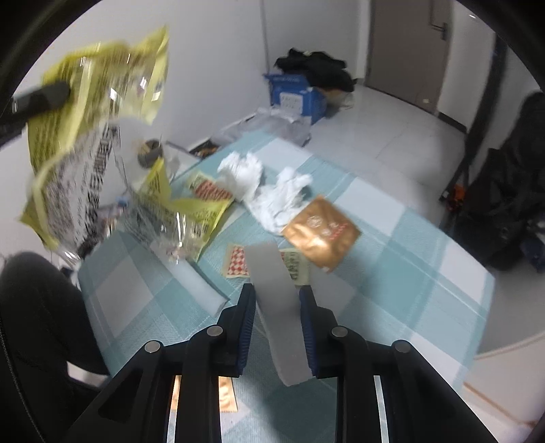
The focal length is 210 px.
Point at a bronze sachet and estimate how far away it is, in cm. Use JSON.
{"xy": [320, 231], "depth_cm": 19.3}
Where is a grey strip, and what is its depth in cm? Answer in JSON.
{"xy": [283, 334], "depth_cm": 10.4}
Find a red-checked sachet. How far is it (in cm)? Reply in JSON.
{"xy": [211, 189], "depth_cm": 24.4}
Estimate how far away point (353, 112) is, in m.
1.22
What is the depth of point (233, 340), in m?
0.07
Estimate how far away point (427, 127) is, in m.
1.15
